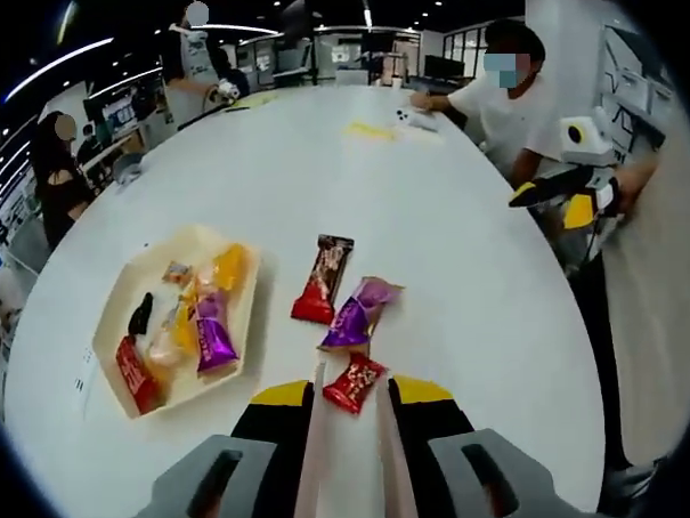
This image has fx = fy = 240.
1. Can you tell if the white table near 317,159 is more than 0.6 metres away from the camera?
No.
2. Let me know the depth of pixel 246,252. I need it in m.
It's about 0.22 metres away.
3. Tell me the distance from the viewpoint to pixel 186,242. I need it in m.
0.24 metres from the camera.
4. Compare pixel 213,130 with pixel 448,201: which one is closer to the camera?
Pixel 448,201 is nearer the lens.
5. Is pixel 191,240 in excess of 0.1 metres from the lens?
Yes.
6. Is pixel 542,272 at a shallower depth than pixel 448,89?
Yes.
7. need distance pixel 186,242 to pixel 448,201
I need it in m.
They're about 0.35 metres apart.
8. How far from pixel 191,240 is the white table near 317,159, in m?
0.27 metres
